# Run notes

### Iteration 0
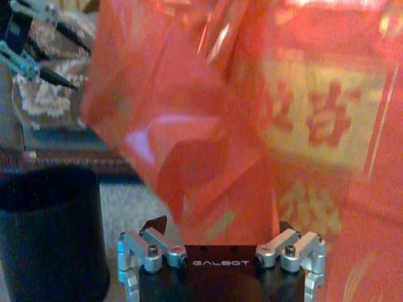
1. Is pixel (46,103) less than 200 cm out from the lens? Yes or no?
yes

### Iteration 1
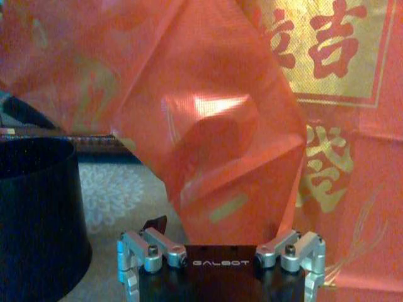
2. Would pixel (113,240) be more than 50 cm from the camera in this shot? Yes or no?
yes
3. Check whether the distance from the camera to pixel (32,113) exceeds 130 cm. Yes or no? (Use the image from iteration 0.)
no
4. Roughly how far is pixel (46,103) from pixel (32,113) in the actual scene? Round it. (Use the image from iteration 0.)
7 cm
